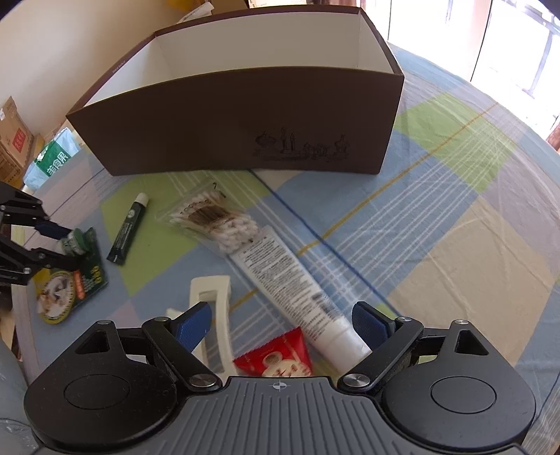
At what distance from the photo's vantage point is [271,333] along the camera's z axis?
0.638ft

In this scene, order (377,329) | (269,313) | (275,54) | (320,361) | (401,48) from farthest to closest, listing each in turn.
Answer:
1. (401,48)
2. (275,54)
3. (269,313)
4. (320,361)
5. (377,329)

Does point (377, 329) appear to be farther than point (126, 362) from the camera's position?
Yes

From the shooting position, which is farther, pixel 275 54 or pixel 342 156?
pixel 275 54

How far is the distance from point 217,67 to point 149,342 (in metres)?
0.465

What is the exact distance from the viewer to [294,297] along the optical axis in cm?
19.5

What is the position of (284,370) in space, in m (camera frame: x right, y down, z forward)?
(0.004, 0.082, 0.156)

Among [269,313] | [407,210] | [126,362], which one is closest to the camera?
[126,362]

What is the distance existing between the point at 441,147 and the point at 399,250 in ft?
0.543

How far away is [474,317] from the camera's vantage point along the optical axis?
6.91 inches

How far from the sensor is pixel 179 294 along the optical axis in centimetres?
21.6

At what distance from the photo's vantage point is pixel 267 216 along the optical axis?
0.798 feet

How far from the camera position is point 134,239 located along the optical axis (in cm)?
24.9

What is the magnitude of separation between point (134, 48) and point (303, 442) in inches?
18.56

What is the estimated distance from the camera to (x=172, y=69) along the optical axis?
1.243 ft

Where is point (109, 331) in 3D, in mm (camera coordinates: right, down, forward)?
(-60, 31, 76)

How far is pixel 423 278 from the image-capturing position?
19.9 centimetres

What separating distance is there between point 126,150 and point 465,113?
478 mm

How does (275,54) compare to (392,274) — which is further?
(275,54)

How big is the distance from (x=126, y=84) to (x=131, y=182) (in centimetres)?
16.0

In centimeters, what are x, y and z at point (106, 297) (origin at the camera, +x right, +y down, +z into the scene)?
(-17.4, 5.4, 22.1)

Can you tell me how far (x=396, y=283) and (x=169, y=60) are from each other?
1.625ft

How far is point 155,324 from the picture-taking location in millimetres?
83
